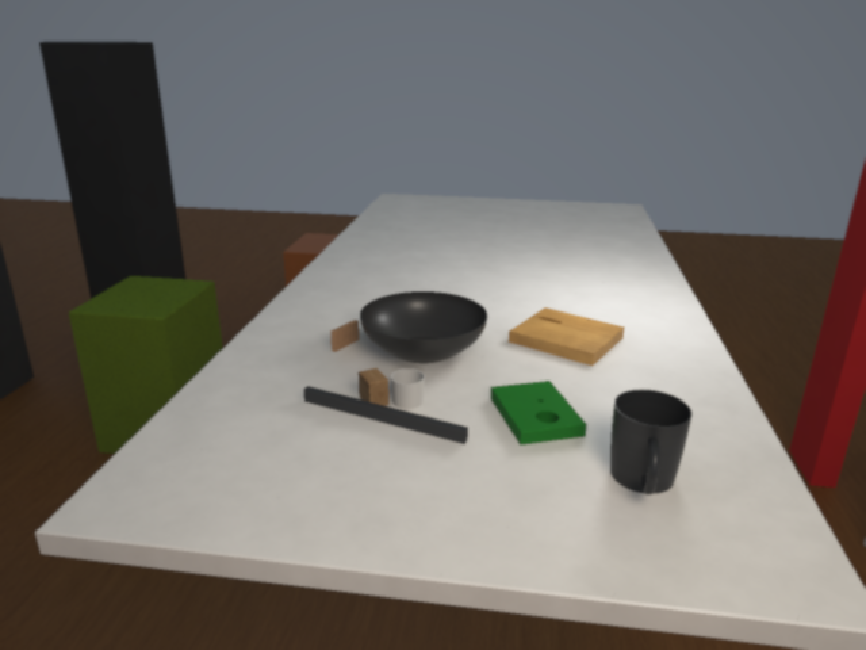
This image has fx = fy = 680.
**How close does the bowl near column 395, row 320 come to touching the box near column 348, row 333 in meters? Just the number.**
0.020

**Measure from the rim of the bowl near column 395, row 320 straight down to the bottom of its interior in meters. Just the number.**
0.060

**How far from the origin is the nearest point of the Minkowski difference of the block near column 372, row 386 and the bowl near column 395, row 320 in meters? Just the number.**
0.056

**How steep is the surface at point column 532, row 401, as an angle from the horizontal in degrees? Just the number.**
1

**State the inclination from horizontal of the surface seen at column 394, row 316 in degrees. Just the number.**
50

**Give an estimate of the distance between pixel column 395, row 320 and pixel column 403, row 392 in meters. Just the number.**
0.239

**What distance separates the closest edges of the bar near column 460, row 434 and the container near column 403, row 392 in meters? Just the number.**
0.031

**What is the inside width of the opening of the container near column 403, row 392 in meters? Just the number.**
0.041

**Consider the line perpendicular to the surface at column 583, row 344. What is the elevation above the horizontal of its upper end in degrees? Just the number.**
88

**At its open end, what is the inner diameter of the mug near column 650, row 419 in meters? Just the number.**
0.077

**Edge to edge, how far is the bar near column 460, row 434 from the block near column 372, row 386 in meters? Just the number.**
0.010

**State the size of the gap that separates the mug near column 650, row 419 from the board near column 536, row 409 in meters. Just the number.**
0.053

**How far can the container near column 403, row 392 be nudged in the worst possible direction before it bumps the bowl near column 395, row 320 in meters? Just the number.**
0.044

